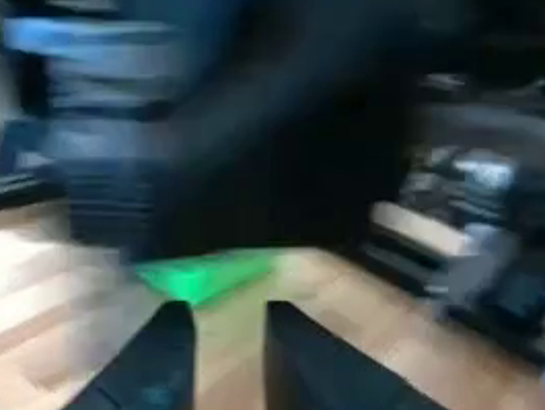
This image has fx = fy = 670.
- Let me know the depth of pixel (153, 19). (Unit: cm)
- roughly 15.2 cm
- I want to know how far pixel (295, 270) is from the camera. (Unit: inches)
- roughly 23.2 in
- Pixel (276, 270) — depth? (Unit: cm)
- roughly 58.2 cm
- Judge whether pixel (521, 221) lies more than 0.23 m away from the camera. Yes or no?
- yes
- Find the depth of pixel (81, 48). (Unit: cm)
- roughly 17.3 cm
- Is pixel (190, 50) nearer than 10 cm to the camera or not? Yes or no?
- no
